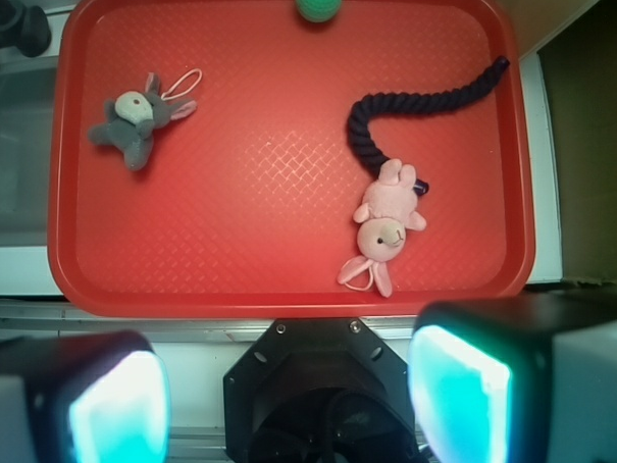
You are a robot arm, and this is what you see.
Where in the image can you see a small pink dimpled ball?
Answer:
This photo doesn't show any small pink dimpled ball.
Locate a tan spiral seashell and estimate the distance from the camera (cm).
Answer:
There isn't a tan spiral seashell in this view.
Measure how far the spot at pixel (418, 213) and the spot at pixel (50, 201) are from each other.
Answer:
around 30.6 cm
